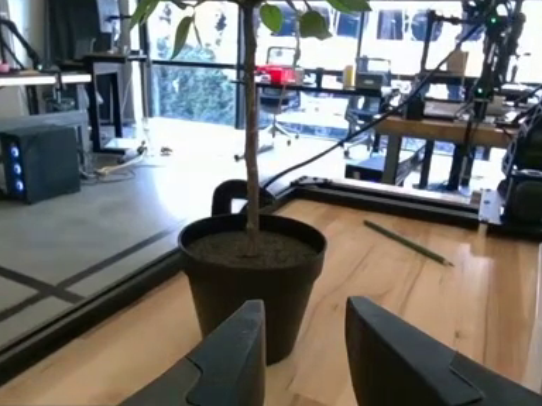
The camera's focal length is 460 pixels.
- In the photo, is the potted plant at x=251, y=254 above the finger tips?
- Yes
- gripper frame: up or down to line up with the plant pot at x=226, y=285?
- Down
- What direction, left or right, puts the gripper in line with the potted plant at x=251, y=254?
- Left
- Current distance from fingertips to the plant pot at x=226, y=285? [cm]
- 22.7 cm
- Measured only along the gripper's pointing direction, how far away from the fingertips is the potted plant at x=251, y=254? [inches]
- 10.1 in
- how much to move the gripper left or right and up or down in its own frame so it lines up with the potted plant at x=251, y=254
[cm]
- 1.9 cm to the left, 8.6 cm down
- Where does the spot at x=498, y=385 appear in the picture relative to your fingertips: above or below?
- Below
